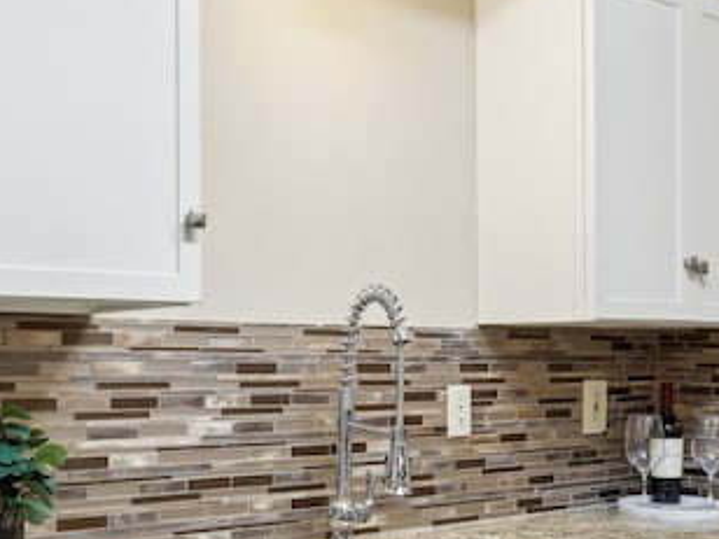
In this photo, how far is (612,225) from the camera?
90.3 inches

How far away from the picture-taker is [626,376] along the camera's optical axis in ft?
9.12

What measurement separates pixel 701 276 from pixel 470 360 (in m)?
0.54

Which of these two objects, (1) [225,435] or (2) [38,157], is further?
(1) [225,435]

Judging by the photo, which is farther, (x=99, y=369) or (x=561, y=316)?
(x=561, y=316)

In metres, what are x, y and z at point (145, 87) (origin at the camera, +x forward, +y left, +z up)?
(1.58, 0.29, 0.25)

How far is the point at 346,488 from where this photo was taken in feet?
6.77

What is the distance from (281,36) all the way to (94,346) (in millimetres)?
706

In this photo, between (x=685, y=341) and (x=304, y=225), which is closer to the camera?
(x=304, y=225)

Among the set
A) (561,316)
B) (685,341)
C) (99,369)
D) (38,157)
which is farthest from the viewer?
(685,341)

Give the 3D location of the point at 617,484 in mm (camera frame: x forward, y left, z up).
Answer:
(2721, -627, -522)

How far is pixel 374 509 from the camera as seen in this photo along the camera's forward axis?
2.18 metres

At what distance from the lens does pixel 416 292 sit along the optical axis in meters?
2.35

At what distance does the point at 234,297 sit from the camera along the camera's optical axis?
81.0 inches

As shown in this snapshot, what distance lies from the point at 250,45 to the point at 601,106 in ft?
2.32

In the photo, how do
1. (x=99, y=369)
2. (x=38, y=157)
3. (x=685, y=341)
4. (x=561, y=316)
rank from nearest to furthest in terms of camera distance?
(x=38, y=157), (x=99, y=369), (x=561, y=316), (x=685, y=341)

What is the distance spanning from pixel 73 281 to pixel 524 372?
130cm

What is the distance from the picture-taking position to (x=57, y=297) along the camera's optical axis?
148cm

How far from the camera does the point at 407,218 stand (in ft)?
7.73

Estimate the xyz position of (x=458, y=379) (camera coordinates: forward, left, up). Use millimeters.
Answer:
(2410, -212, -235)

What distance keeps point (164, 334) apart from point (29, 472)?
486 mm

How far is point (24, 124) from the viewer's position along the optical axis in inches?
57.7

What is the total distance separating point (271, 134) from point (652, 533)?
1094 millimetres
